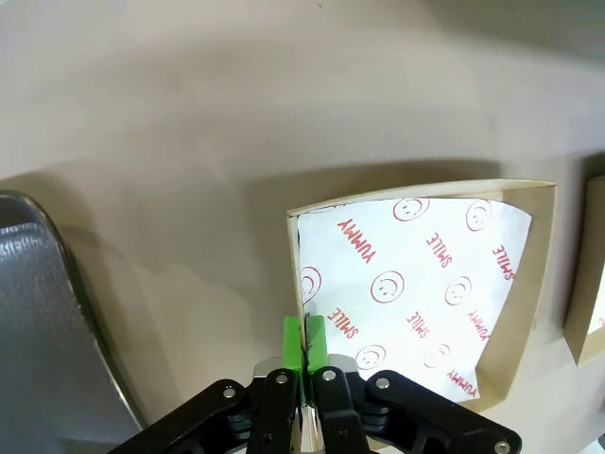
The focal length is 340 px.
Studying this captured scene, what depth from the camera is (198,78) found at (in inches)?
5.07

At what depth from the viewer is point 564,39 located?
13.8cm

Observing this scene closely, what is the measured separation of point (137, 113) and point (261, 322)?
0.11 metres

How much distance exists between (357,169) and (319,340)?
0.07m

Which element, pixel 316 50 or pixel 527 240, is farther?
pixel 527 240

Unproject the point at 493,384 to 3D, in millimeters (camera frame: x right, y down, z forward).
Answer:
(121, 96, 177)

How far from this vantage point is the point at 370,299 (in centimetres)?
15.4

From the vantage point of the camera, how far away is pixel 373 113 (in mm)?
142

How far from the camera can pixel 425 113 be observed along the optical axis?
14.4cm

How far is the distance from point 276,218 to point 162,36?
3.78 inches

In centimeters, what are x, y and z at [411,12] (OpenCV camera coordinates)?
(5.0, -10.0, 12.9)

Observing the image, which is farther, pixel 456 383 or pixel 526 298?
pixel 456 383

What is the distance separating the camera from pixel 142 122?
0.13m

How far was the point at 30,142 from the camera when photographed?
0.12m

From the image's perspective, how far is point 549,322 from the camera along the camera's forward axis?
19.7cm

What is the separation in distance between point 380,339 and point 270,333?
0.181 feet

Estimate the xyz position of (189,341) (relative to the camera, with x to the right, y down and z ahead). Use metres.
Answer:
(-0.058, 0.057, 0.164)

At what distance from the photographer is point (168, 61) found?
0.409 ft

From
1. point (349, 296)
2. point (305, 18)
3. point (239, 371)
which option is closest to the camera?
point (305, 18)

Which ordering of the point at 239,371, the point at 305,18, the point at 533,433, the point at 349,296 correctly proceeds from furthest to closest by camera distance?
1. the point at 533,433
2. the point at 239,371
3. the point at 349,296
4. the point at 305,18

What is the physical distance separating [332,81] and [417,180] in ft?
0.20

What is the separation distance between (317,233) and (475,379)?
0.482ft

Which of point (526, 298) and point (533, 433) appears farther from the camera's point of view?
point (533, 433)
